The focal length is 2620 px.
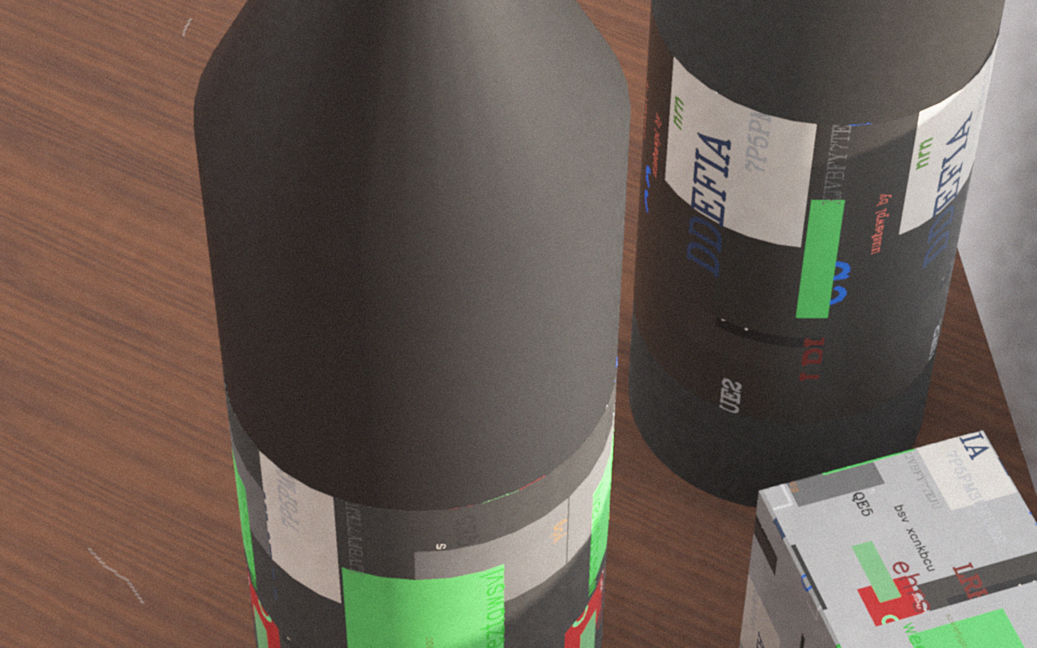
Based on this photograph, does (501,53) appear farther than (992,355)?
No

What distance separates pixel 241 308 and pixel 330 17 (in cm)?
7.6

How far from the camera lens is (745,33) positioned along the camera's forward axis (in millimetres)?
621

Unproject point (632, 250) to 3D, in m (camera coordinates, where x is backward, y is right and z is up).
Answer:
(-0.817, 0.036, 0.023)

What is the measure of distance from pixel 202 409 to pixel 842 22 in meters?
0.255

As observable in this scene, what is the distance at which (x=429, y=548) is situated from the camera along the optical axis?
1.861ft

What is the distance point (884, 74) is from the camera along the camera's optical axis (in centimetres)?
62.3

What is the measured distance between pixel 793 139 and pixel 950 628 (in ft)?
0.411

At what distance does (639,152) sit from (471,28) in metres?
0.364

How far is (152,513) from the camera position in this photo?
0.749 metres

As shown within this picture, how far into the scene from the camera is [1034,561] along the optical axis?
651mm

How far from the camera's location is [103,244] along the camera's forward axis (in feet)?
2.682

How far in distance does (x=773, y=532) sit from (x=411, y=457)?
15.0 cm

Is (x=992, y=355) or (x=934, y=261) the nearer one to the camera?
(x=934, y=261)

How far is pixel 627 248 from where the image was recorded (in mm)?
818

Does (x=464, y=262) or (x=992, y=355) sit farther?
(x=992, y=355)

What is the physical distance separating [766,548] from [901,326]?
0.076 metres

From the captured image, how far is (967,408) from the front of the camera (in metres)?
0.777

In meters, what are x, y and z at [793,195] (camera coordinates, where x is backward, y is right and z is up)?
(-0.654, 0.069, 0.032)

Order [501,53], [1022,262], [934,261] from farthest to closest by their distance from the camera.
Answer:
[1022,262], [934,261], [501,53]

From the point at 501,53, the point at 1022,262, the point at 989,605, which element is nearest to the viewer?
the point at 501,53

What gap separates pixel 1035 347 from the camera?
0.743m

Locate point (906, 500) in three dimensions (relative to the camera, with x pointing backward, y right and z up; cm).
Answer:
(-66.3, 9.8, -4.5)
